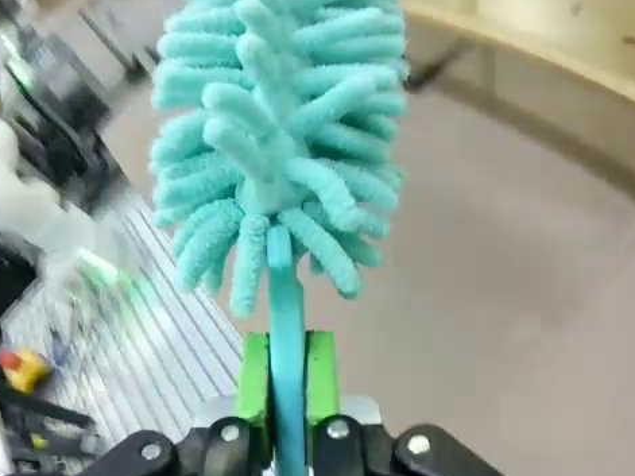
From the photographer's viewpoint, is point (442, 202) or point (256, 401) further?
point (442, 202)

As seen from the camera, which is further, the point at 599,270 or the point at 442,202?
the point at 442,202

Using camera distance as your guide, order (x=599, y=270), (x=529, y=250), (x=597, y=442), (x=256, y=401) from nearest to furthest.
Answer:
(x=256, y=401)
(x=597, y=442)
(x=599, y=270)
(x=529, y=250)

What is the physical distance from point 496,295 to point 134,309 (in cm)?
66.9

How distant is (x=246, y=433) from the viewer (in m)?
0.10

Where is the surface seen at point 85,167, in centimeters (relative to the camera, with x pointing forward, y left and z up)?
(227.8, 117.4, 35.7)

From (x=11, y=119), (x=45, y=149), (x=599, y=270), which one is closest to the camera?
(x=599, y=270)

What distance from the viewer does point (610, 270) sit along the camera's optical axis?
46.0cm

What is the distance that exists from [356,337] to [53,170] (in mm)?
2286

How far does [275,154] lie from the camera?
0.11 metres

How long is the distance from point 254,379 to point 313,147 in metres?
0.06

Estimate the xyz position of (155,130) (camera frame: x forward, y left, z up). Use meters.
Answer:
(0.931, 0.323, 0.218)

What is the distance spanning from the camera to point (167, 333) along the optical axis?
0.82 meters

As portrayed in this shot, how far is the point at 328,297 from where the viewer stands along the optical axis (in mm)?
581

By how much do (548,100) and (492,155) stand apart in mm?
124

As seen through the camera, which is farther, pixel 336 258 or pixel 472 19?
pixel 472 19

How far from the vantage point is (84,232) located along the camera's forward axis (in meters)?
0.89

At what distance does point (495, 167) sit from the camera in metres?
0.58

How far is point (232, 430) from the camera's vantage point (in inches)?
3.93

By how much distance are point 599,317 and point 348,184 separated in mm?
438

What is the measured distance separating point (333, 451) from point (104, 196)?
260.3 centimetres

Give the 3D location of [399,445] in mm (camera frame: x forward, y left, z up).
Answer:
(93, -17, -42)

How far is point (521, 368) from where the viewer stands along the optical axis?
1.484ft
